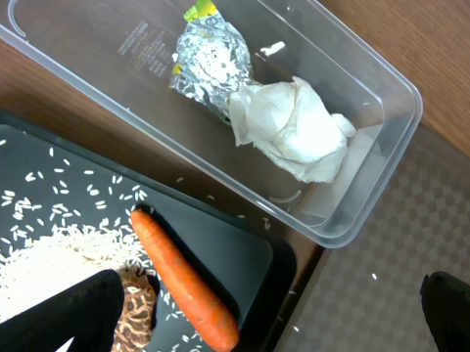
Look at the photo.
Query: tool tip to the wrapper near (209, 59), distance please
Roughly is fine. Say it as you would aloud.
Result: twenty centimetres
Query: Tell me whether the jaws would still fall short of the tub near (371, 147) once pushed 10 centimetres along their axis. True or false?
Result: true
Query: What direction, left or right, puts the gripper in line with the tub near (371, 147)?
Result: right
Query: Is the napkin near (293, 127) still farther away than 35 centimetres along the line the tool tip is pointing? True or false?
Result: false
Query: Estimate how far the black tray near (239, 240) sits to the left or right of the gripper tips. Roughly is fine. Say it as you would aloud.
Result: three centimetres left
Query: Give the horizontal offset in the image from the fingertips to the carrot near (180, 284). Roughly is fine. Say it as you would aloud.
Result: eight centimetres left
